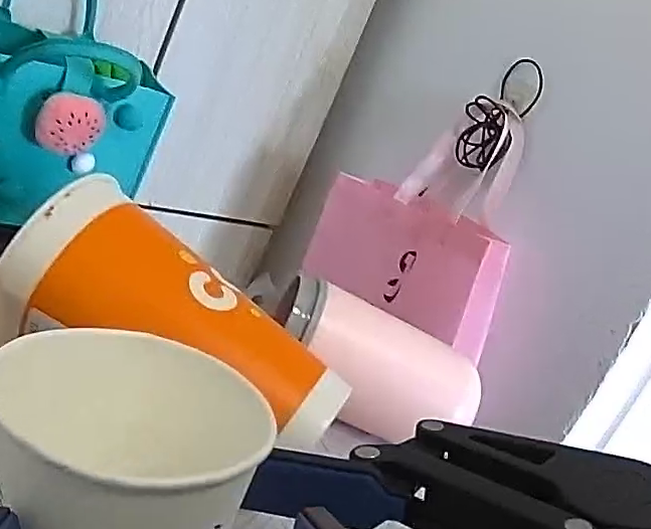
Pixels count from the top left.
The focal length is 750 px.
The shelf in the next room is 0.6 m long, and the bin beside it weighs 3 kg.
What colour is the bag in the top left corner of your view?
The bag is teal.
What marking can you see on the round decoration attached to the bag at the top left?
It has small dark specks that look like seeds.
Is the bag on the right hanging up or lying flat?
The bag is hanging up against the wall.
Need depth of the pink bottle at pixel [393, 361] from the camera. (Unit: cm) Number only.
38
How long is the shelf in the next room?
0.6 m
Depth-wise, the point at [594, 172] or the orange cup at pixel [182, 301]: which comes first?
orange cup at pixel [182, 301]
